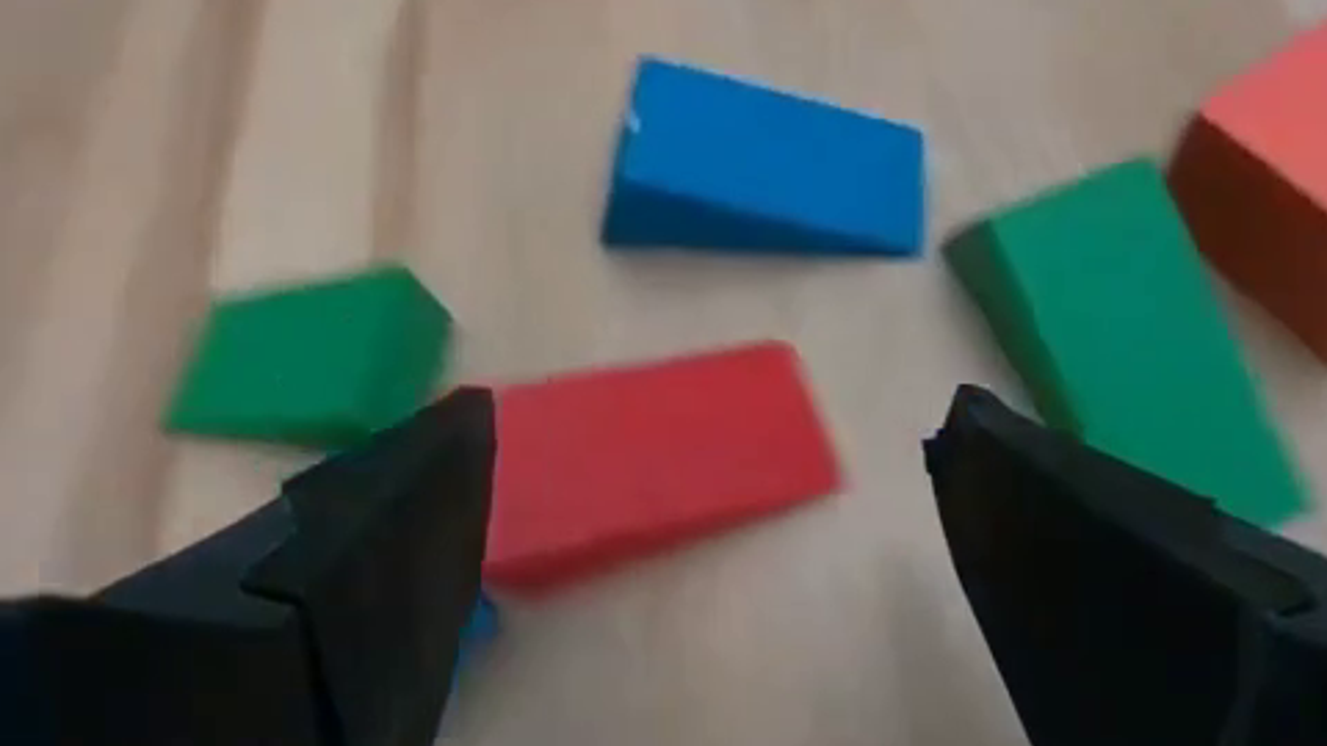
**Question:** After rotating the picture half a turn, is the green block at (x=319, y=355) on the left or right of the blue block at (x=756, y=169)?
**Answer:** right

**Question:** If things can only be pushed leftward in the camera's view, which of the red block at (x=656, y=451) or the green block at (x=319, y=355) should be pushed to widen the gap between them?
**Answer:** the green block

